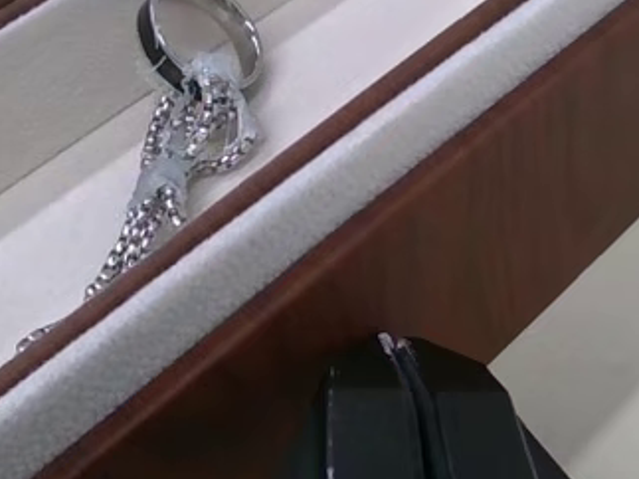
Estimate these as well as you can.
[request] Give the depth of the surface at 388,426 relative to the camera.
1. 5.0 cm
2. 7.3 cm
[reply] 2
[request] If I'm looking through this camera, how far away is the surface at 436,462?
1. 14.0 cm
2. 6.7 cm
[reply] 2
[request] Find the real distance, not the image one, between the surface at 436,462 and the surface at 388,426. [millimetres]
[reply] 7 mm
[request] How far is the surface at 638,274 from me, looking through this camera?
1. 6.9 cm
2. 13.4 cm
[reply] 2
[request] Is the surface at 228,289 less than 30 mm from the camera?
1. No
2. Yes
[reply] 1
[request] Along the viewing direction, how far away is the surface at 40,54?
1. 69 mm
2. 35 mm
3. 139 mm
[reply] 3
